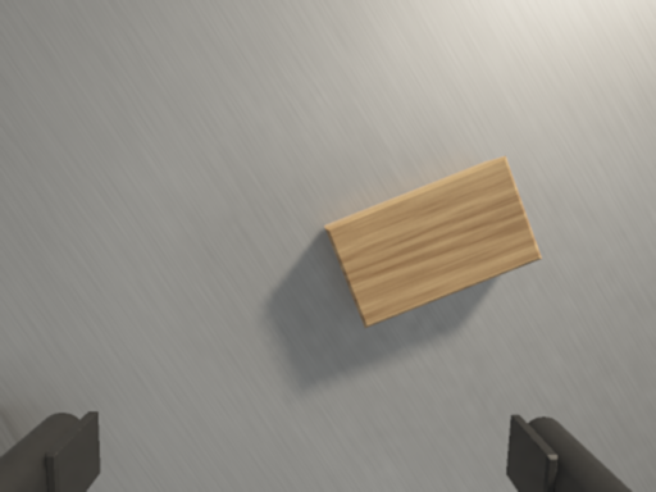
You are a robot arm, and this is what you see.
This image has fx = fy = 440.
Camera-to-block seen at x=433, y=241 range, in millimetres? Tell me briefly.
Looks like 149mm.
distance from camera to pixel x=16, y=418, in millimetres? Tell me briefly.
Somewhere near 173mm.
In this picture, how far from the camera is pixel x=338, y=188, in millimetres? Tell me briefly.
167mm from the camera.
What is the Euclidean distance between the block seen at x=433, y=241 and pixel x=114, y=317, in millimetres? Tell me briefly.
Approximately 125mm.
